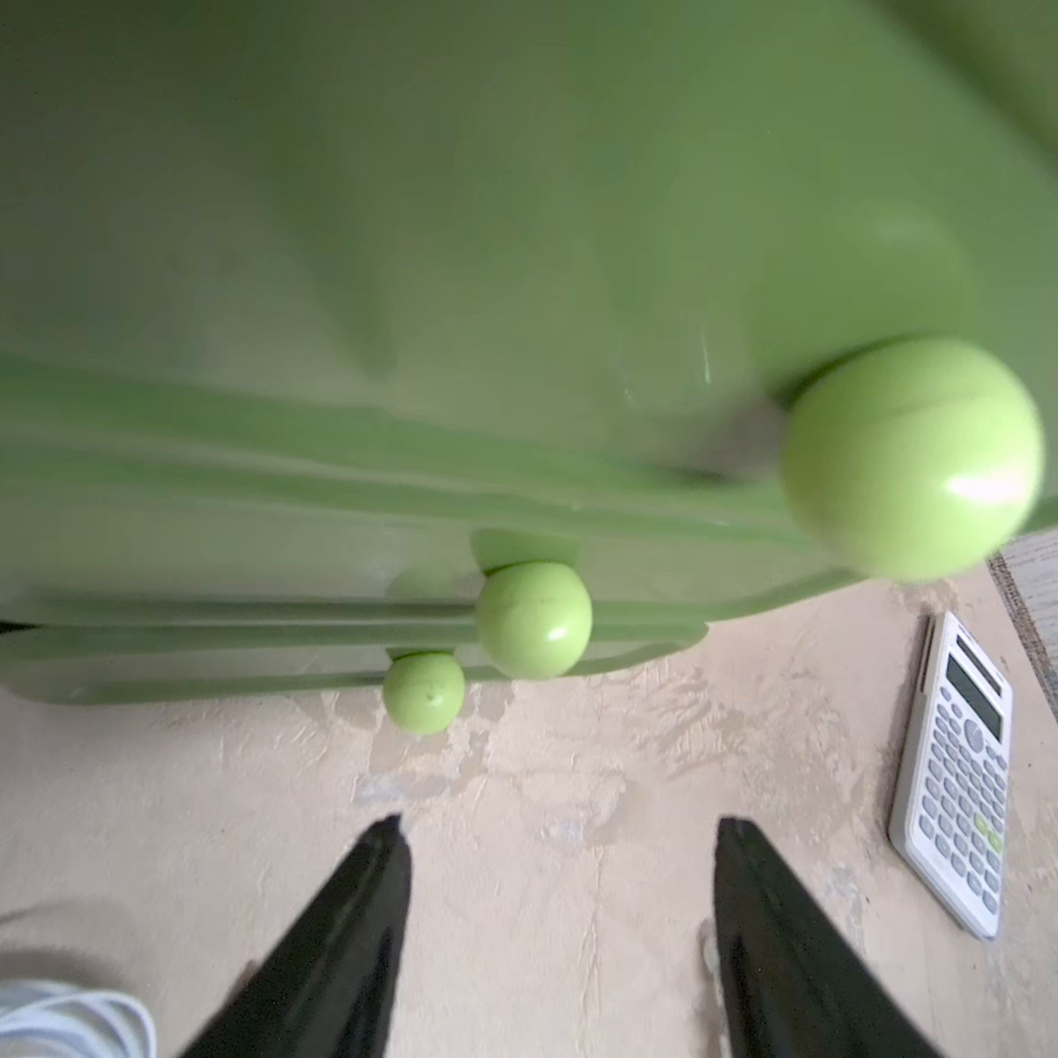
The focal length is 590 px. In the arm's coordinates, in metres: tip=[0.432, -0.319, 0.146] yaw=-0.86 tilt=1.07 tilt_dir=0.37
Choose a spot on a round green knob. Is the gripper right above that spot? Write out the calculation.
Round green knob: at (551, 614)
Where the gripper would land: (368, 859)
Gap right in the image ≈ -0.003 m
Gap up in the image ≈ 0.037 m
Image right, in the arm's axes = (cos(yaw), sin(yaw)) = (cos(-0.86), sin(-0.86)) = (0.652, -0.758)
Image up, in the arm's axes = (-sin(yaw), cos(yaw)) = (0.758, 0.652)
Move = gap right · image right + gap up · image up = -0.003 · (0.652, -0.758) + 0.037 · (0.758, 0.652) = (0.026, 0.026) m
New position = tip + move = (0.432, -0.319) + (0.026, 0.026) = (0.458, -0.293) m
Distance to move = √(0.026² + 0.026²) = 0.037 m
Lined up (within 0.02 m)? 0.037 ≥ 0.02, so no
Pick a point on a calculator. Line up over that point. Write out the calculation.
Calculator: at (950, 791)
Where the gripper would land: (368, 859)
Gap right in the image ≈ 0.317 m
Gap up in the image ≈ 0.032 m
Image right, in the arm's axes = (cos(yaw), sin(yaw)) = (cos(-0.86), sin(-0.86)) = (0.652, -0.758)
Image up, in the arm's axes = (-sin(yaw), cos(yaw)) = (0.758, 0.652)
Move = gap right · image right + gap up · image up = 0.317 · (0.652, -0.758) + 0.032 · (0.758, 0.652) = (0.231, -0.219) m
New position = tip + move = (0.432, -0.319) + (0.231, -0.219) = (0.663, -0.538) m
Distance to move = √(0.231² + (-0.219)²) = 0.318 m
Lined up to begin with (within 0.02 m)? 0.318 ≥ 0.02, so no
